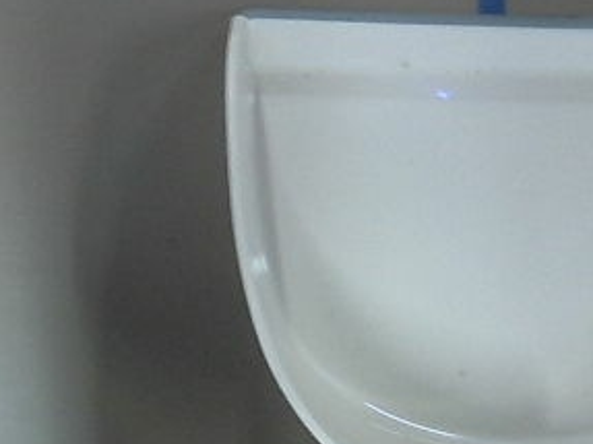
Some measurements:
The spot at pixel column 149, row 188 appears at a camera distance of 13.4 inches.
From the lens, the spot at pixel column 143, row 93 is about 13.3 inches away.
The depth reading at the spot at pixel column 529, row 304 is 14.0 inches.
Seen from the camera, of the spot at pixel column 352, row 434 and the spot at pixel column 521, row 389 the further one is the spot at pixel column 521, row 389.
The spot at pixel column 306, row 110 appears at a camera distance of 13.2 inches.
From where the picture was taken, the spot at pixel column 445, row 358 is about 13.8 inches away.
